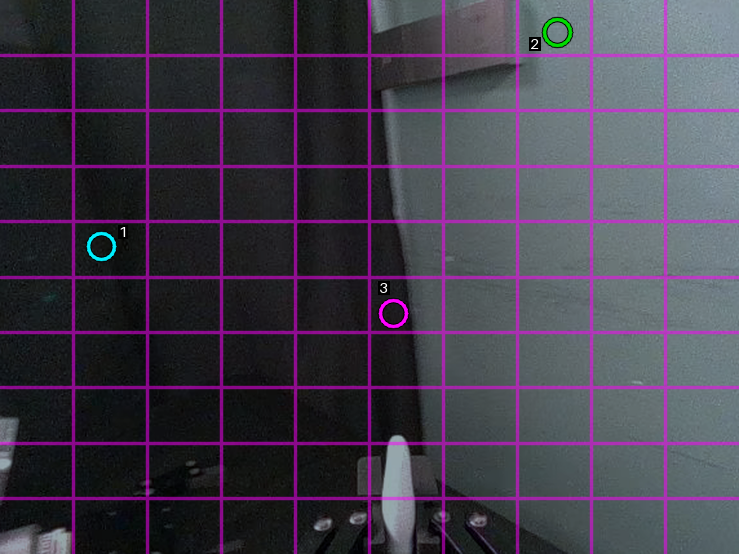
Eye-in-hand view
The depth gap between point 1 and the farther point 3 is 204 mm.
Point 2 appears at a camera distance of 661 mm.
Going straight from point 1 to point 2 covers 707 mm.
